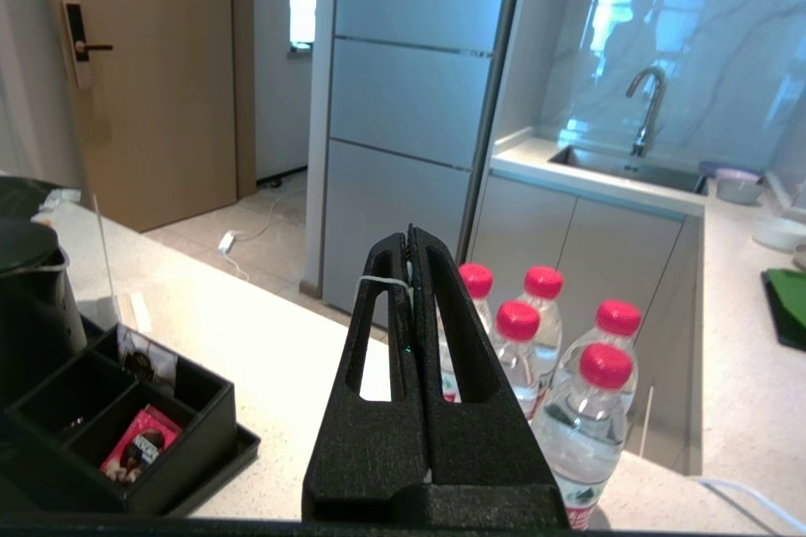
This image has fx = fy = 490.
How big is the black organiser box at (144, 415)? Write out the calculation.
Physical size ≈ 18.0 cm
Edges: (37, 499), (205, 369)
Size in the image = sqrt((205 - 37)^2 + (499 - 369)^2) = 212 px
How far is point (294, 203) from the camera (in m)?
3.193
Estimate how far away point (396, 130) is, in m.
1.644
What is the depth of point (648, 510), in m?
0.451
